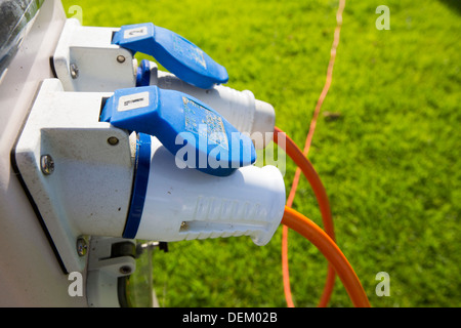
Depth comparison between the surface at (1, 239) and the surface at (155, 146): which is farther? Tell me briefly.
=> Looks like the surface at (155, 146).
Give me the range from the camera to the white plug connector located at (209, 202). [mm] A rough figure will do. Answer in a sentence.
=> It's about 379 mm away.
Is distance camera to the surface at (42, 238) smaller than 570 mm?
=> Yes.
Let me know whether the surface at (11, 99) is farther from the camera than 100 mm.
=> Yes.
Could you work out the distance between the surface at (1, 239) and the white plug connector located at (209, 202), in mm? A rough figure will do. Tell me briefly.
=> Looks like 121 mm.
